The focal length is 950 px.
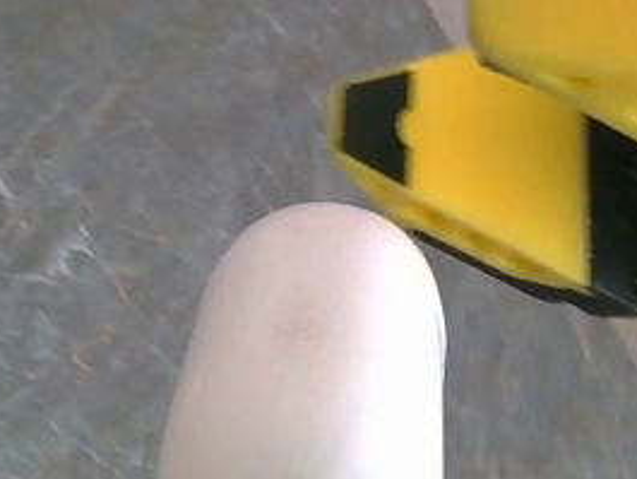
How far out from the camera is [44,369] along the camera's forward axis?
0.286 m

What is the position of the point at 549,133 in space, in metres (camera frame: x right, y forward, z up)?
(0.048, 0.196, 0.022)

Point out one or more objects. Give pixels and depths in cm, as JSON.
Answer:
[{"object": "smooth white rounded plastic case", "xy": [304, 400], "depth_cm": 6.3}]

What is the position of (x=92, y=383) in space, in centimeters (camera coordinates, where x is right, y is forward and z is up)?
(-7.1, 29.7, -4.5)

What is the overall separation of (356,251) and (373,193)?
11.9 centimetres

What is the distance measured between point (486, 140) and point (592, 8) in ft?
0.259

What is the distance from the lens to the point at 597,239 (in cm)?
19.5

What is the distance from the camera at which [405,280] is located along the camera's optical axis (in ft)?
0.247

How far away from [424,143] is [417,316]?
0.383 feet

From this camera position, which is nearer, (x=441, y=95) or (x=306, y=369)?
(x=306, y=369)

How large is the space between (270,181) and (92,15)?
3.97 inches

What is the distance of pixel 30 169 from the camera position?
0.309 m

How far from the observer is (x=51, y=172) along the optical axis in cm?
31.6

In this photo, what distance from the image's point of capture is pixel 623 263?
7.73 inches

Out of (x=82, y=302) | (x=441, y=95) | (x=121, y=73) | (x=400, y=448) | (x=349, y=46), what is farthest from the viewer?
(x=349, y=46)

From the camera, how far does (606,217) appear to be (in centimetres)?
19.7

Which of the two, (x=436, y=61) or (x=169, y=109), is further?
(x=169, y=109)

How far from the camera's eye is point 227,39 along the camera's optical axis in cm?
41.6
